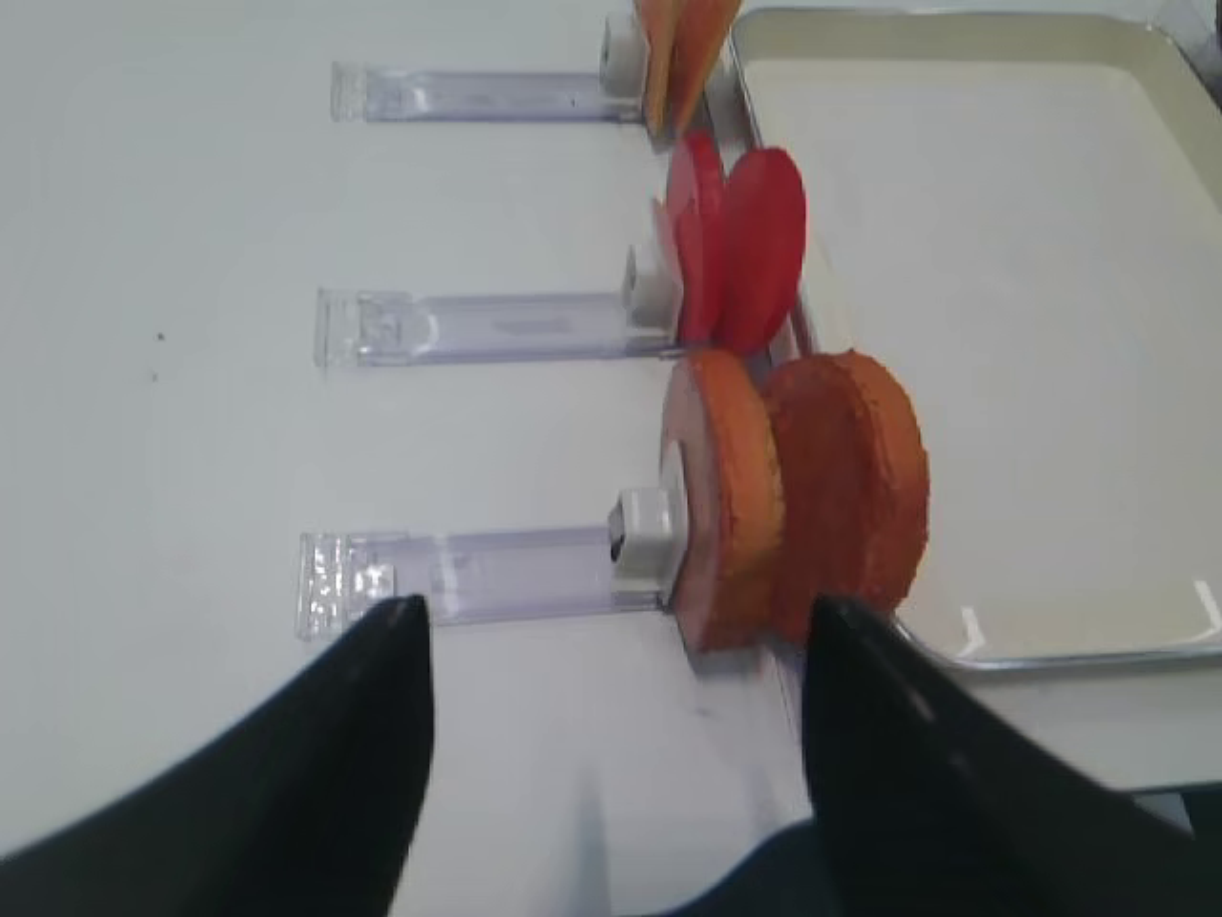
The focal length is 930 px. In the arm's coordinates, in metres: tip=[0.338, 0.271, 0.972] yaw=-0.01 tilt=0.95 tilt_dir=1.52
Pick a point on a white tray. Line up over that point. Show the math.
White tray: at (1012, 172)
Spot straight below the gripper: (578, 863)
Error right in the picture: about 0.219 m
Error up in the picture: about 0.319 m
Picture right, in the arm's axes = (cos(yaw), sin(yaw)) = (cos(-0.01), sin(-0.01)) = (1.000, -0.010)
Picture up, in the arm's axes = (-sin(yaw), cos(yaw)) = (0.010, 1.000)
Move = error right * picture right + error up * picture up = 0.219 * (1.000, -0.010) + 0.319 * (0.010, 1.000) = (0.222, 0.317) m
Target = tip + move = (0.338, 0.271) + (0.222, 0.317) = (0.560, 0.588) m
Distance to move = sqrt(0.222^2 + 0.317^2) = 0.387 m
Lined up before moving (within 0.02 m)? 0.387 >= 0.02, so no
